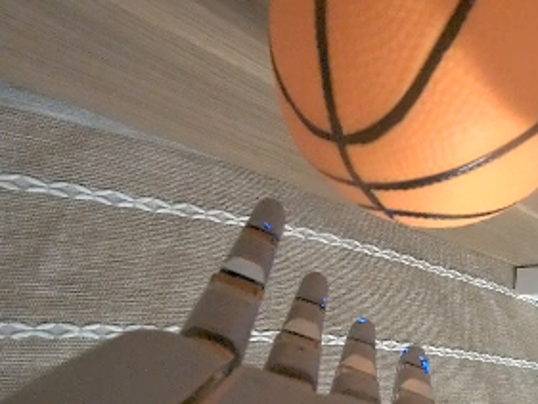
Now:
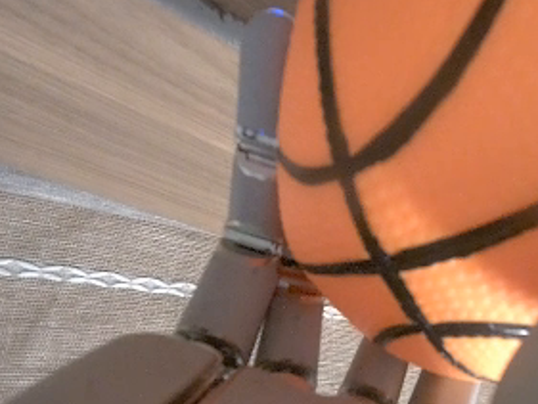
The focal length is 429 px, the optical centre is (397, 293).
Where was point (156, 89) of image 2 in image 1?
out of view
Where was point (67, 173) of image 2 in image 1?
[66, 87]
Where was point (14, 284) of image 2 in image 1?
[22, 199]
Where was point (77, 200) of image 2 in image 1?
[77, 117]
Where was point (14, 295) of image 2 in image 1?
[23, 209]
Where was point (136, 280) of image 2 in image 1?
[140, 200]
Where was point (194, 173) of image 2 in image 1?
[190, 85]
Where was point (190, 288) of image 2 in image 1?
[192, 209]
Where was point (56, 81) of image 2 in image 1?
out of view
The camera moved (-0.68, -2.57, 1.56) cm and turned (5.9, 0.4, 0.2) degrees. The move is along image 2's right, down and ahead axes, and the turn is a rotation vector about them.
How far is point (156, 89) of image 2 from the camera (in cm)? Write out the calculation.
Match in image 1: out of view, so can't triangulate
Depth: about 21.2 cm
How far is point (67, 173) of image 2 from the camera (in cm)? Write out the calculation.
Match in image 1: (66, 87)
Lens distortion: small, but non-square pixels can throw off triangulation
Depth: about 31.2 cm
